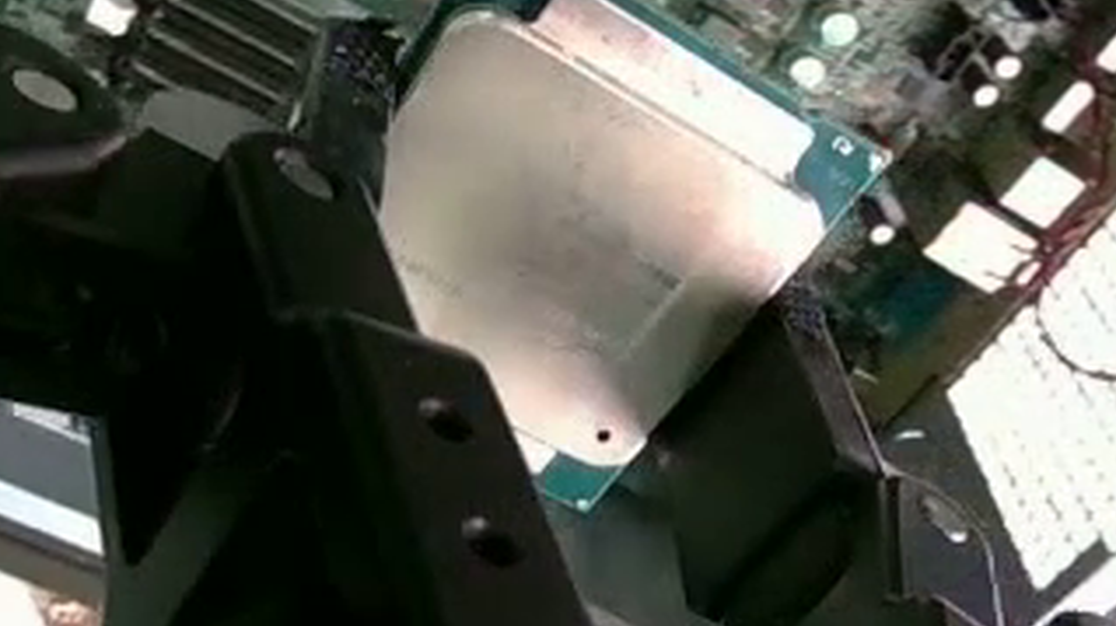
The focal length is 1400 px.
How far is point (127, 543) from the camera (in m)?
0.108
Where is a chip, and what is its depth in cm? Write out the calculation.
Pixel: (599, 225)
Endpoints: (391, 125), (735, 334)
Apparent span = √((735 − 391)² + (334 − 125)²) = 403 px
Real span ≈ 4.3 cm
Depth = focal length × real span / apparent span = 1400 × 4.3 / 403 = 14.9 cm
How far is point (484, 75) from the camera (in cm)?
13.3
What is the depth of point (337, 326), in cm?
9.4
